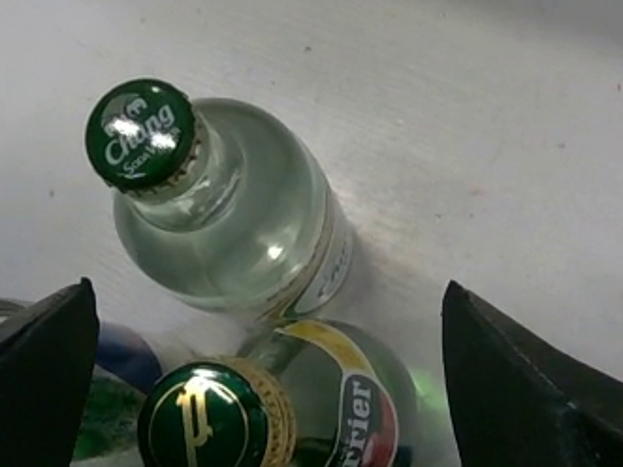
<question>Using depth, how far is the surface at (302, 209) from the surface at (296, 289) in cm? A rough figure will do. Write numbers in words.</question>
<answer>three centimetres</answer>
<question>Point to a green bottle.</question>
<answer>(277, 426)</answer>
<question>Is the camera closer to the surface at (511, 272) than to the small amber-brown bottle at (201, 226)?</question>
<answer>no small amber-brown bottle in view</answer>
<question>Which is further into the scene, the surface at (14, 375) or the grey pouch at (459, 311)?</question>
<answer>no grey pouch in this image</answer>
